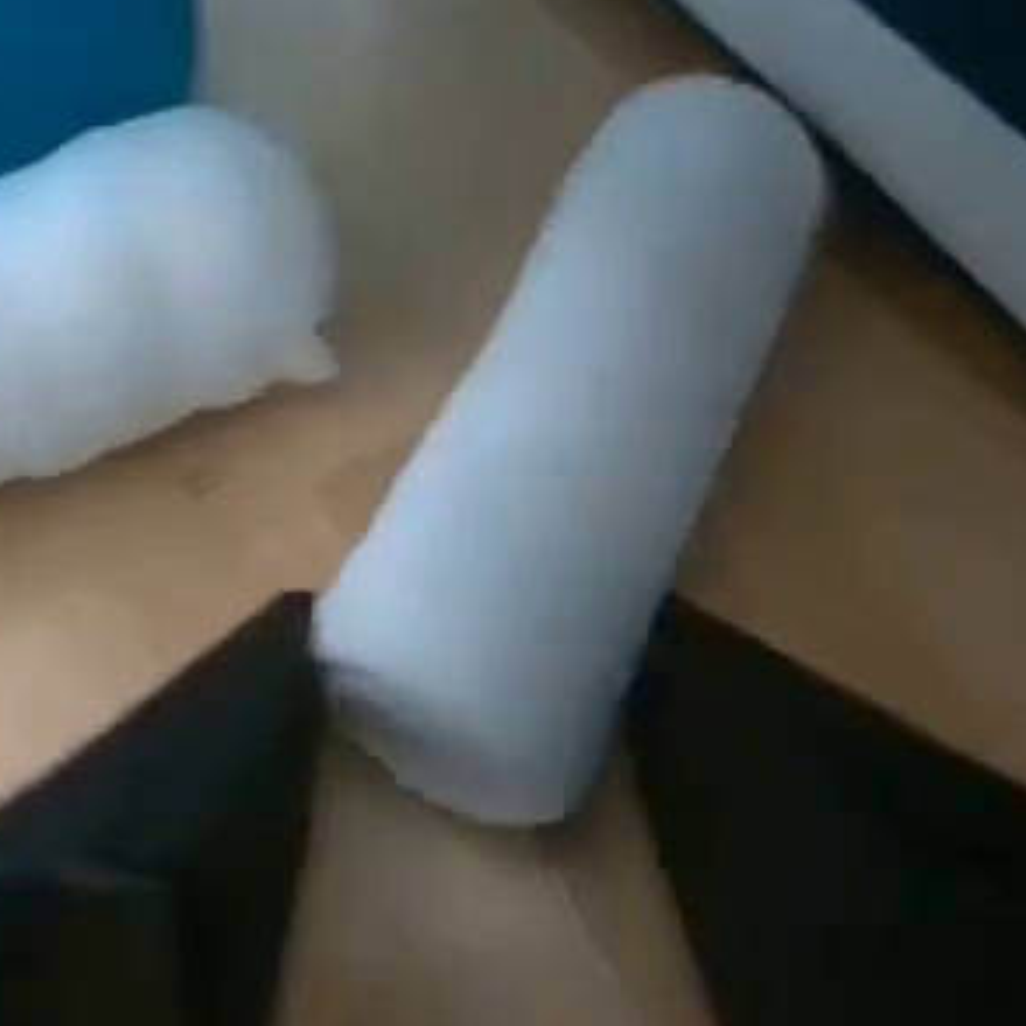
(1) From the camera, how far is the white roll located at <484, 611>? Reply in plain English.
Solution: It's 9.2 cm away.
(2) Do you know how wide the white roll located at <484, 611> is? Reply in plain English.
Solution: Just about 2.4 cm.
(3) Along its longest axis, how long is the white roll located at <484, 611>? Reply in plain English.
Solution: Around 7.5 cm, longest side.
